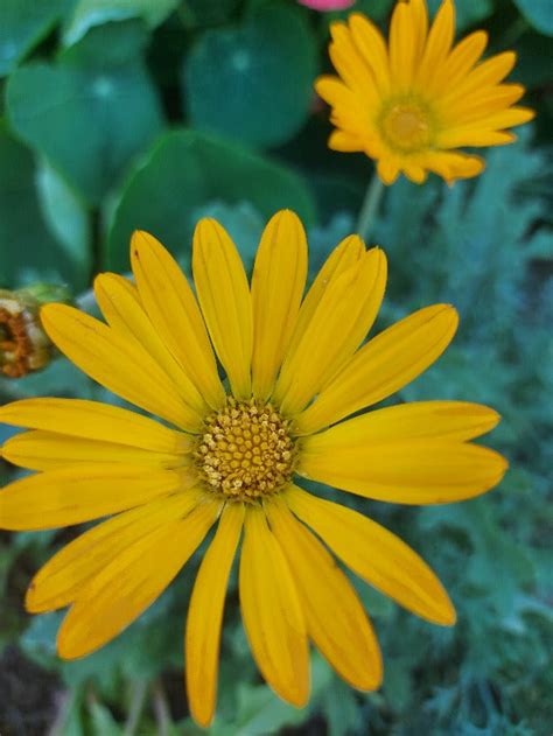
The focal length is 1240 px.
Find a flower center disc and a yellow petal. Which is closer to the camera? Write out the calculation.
Flower center disc: pixel (245, 450), depth ~ 21.1 cm
Yellow petal: pixel (210, 616), depth ~ 18.5 cm
Depths: 18.5 < 21.1
Closer to the camera: yellow petal
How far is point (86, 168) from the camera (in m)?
0.287
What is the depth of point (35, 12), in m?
0.275
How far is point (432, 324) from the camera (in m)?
0.181
